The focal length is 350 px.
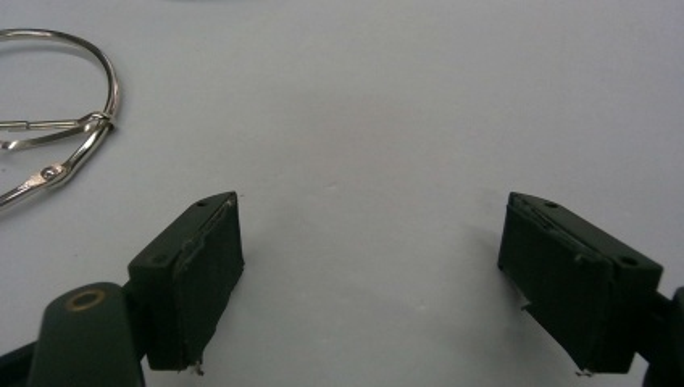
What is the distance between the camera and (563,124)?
13.2 cm

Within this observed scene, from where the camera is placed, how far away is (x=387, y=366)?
9.2cm

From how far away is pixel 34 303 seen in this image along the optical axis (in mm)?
96

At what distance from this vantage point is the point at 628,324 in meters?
0.060

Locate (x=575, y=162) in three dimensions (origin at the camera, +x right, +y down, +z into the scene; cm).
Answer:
(8.3, -1.1, 12.4)

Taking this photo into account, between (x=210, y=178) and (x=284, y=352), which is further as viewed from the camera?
(x=210, y=178)

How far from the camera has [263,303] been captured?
99 mm

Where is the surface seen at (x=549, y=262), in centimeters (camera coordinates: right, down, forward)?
(4.3, 1.4, 7.2)

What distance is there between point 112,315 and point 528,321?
0.316 feet

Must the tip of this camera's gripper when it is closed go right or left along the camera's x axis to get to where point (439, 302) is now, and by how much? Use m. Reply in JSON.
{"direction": "right", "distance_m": 0.019}

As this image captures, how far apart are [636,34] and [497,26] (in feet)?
0.206

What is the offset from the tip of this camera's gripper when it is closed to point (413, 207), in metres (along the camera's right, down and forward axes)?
(0.015, -0.002, 0.002)

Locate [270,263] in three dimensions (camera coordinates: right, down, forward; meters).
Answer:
(-0.021, 0.021, 0.104)

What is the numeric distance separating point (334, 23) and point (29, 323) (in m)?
0.150

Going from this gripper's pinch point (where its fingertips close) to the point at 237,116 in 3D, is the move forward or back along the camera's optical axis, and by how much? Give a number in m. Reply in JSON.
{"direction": "forward", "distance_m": 0.018}

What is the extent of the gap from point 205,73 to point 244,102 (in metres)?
0.023

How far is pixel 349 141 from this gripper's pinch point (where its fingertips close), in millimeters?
29

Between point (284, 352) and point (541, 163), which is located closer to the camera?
point (284, 352)

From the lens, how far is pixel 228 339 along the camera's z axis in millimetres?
94

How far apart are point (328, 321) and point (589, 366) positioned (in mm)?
59

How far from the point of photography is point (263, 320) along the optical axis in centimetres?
9.7

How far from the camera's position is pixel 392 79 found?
141 mm

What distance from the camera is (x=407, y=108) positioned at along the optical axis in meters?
0.134

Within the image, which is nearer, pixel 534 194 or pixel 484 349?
pixel 484 349
